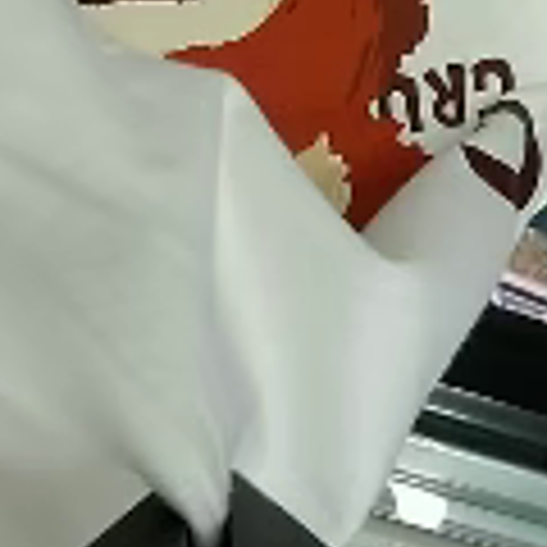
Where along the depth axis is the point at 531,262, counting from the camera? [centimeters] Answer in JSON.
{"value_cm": 38.6}
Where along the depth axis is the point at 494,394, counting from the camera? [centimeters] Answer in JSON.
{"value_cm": 40.7}
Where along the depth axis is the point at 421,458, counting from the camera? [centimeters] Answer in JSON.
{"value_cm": 41.8}
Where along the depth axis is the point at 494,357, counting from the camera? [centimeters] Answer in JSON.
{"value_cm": 40.1}
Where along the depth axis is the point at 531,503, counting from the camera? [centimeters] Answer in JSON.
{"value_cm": 42.6}
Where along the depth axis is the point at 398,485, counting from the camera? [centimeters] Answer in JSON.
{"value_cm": 42.2}
